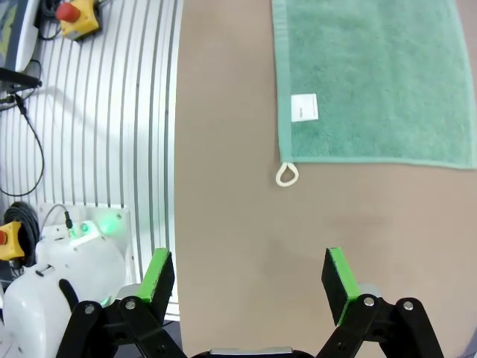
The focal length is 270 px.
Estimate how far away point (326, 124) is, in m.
0.319
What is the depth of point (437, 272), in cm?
33.3
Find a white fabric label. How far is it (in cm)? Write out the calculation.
Pixel: (303, 104)
Edges: (291, 108), (317, 108)
Size in pixels = 317 - 291 = 26 px
Actual size ≈ 3.2 cm
Depth = focal length × actual size / size in pixels = 270 × 3.2 / 26 = 33.2 cm
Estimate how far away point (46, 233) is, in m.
0.462
